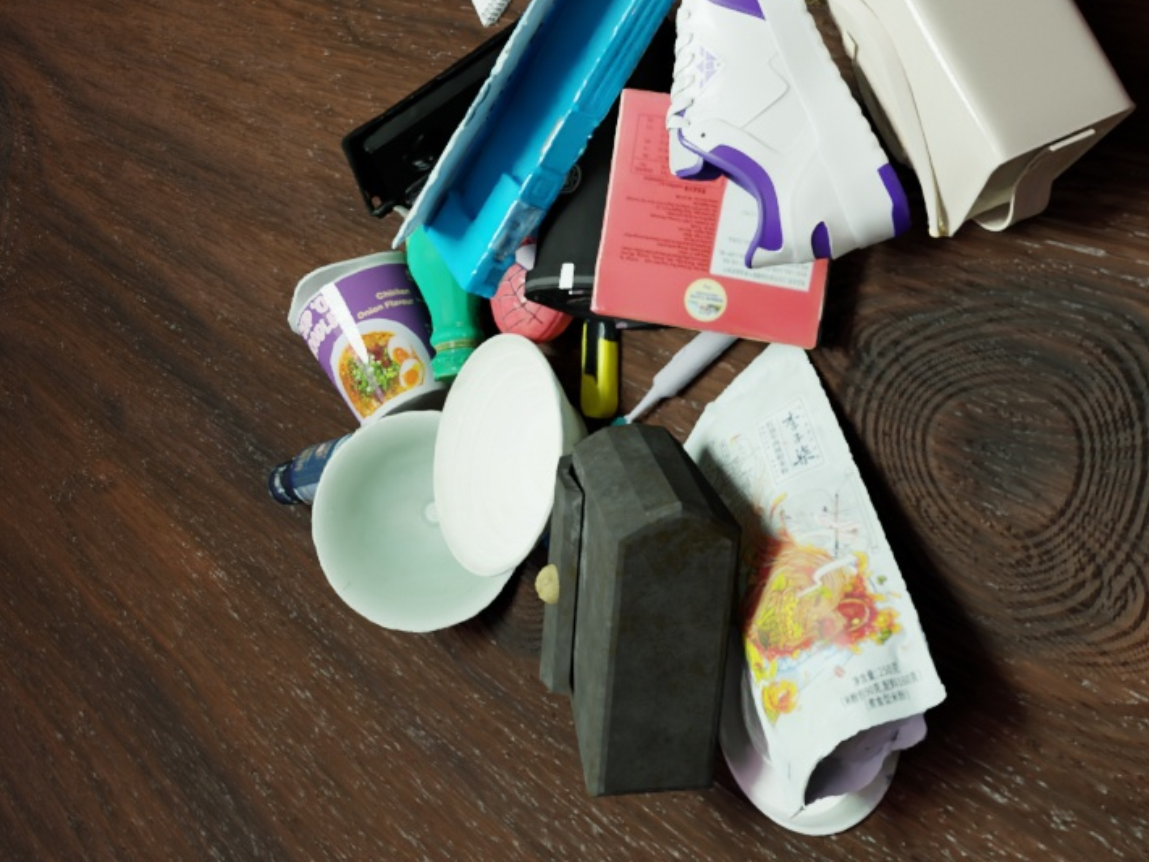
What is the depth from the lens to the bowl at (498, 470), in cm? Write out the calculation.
Edges: (541, 351), (456, 560)
True size across the view ≈ 16.7 cm
Size in pixels = √((541 - 456)² + (560 - 351)²) = 226 px
Focal length ≈ 1480 px
Depth = focal length · true size / size in pixels = 1480 · 16.7 / 226 = 109.4 cm
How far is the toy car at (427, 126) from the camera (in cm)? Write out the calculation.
Edges: (340, 146), (513, 29)
True size across the view ≈ 16.0 cm
Size in pixels = √((513 - 340)² + (146 - 29)²) = 209 px
Depth = focal length · true size / size in pixels = 1480 · 16.0 / 209 = 113.3 cm
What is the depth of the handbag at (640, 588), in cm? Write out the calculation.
Edges: (654, 426), (624, 795)
True size across the view ≈ 23.9 cm
Size in pixels = √((654 - 624)² + (795 - 426)²) = 370 px
Depth = focal length · true size / size in pixels = 1480 · 23.9 / 370 = 95.6 cm
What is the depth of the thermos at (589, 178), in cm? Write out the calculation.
Edges: (668, 18), (583, 319)
True size across the view ≈ 21.8 cm
Size in pixels = √((668 - 583)² + (319 - 18)²) = 313 px
Depth = focal length · true size / size in pixels = 1480 · 21.8 / 313 = 103.1 cm
